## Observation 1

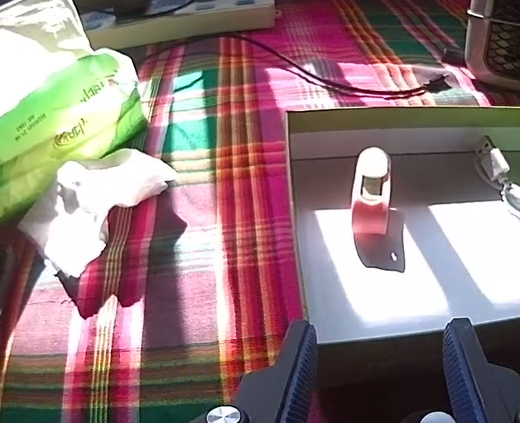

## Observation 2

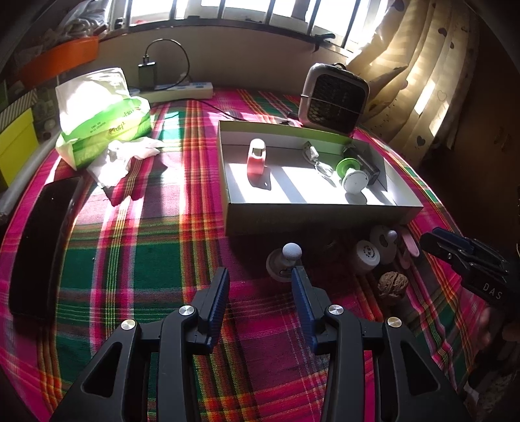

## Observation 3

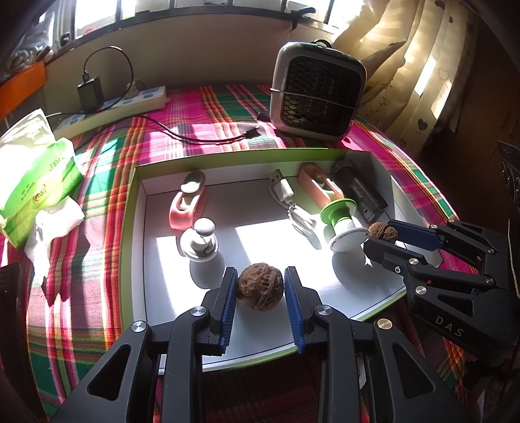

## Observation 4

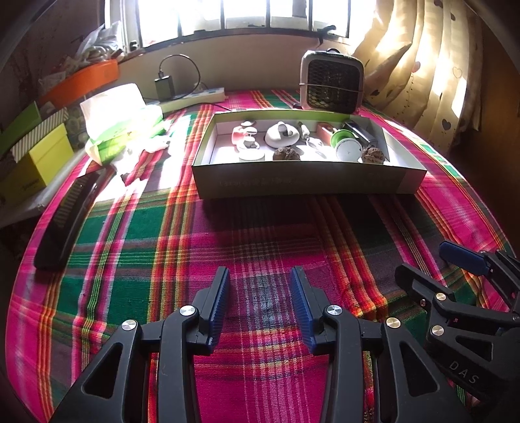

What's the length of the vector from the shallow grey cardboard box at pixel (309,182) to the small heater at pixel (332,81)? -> Approximately 254 mm
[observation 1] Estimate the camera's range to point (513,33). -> Approximately 281 mm
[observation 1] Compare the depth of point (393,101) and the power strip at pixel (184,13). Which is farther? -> The power strip at pixel (184,13)
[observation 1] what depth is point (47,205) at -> Approximately 246 mm
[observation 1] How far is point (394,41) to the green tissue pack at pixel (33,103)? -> Approximately 327 mm
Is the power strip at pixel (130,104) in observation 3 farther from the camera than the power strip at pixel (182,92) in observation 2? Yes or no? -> No
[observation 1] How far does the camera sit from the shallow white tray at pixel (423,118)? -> Approximately 247 mm
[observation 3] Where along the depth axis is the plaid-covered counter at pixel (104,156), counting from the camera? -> Approximately 195 mm
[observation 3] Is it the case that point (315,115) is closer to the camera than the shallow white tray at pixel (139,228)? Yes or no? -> No
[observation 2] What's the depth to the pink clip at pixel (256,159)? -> Approximately 199 mm
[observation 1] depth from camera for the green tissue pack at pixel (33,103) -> Approximately 271 mm
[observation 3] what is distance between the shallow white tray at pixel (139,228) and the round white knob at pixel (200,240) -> Approximately 54 mm
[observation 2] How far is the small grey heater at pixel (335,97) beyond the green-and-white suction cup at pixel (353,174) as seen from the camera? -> Approximately 79 mm
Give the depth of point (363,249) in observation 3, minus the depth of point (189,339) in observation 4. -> 84 mm
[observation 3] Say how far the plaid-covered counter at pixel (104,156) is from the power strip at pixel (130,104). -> Approximately 134 mm
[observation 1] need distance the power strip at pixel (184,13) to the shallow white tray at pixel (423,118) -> Approximately 290 mm
